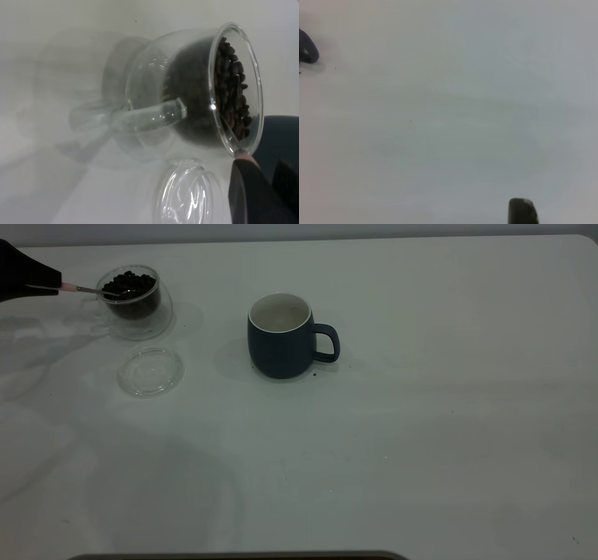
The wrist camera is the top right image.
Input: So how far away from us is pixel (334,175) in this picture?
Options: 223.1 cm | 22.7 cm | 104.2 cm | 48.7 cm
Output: 48.7 cm
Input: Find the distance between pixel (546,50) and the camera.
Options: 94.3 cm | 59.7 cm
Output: 59.7 cm
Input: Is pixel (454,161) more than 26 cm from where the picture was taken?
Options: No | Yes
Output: Yes
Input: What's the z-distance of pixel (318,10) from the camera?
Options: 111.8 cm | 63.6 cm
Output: 63.6 cm
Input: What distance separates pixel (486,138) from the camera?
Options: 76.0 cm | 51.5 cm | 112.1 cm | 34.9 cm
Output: 51.5 cm
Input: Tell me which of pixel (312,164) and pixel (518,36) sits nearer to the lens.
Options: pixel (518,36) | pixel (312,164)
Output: pixel (312,164)
